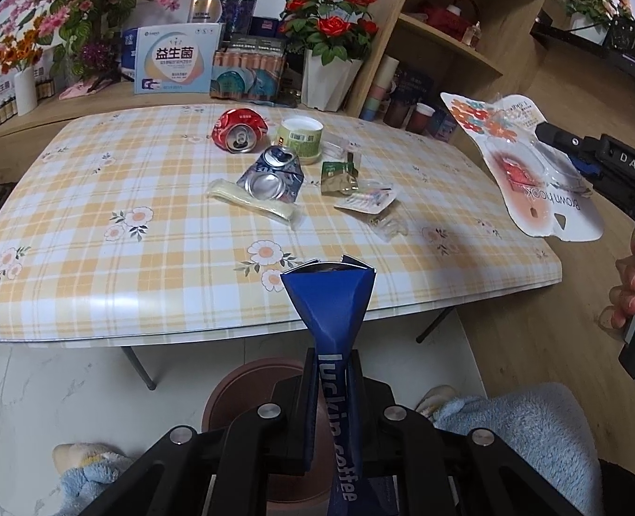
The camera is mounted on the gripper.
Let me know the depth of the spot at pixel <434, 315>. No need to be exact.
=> 99 cm.
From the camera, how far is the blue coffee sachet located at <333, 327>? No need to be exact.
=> 10 cm.
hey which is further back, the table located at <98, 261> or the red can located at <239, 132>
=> The red can.
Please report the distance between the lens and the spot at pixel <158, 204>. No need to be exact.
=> 33 cm.
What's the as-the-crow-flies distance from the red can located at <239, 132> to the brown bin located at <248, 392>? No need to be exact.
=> 47 cm.
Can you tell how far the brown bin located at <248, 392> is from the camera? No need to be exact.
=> 51 cm.
